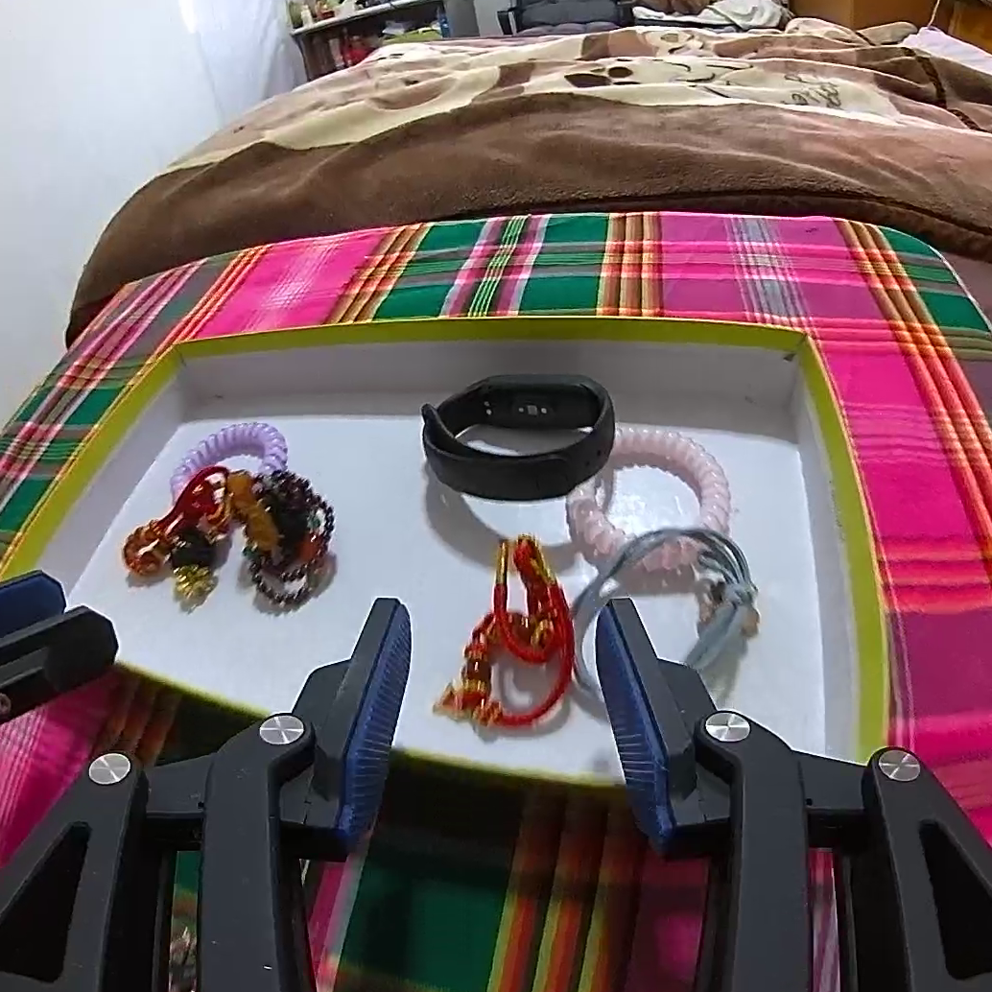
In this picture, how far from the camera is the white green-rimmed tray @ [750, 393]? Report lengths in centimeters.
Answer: Roughly 19.9 cm
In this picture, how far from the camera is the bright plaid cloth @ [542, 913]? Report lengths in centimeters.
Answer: Roughly 10.9 cm
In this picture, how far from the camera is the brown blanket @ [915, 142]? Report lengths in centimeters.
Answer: Roughly 54.2 cm
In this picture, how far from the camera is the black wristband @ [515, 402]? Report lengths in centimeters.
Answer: Roughly 20.5 cm
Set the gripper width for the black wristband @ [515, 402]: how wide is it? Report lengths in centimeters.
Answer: Roughly 6.1 cm
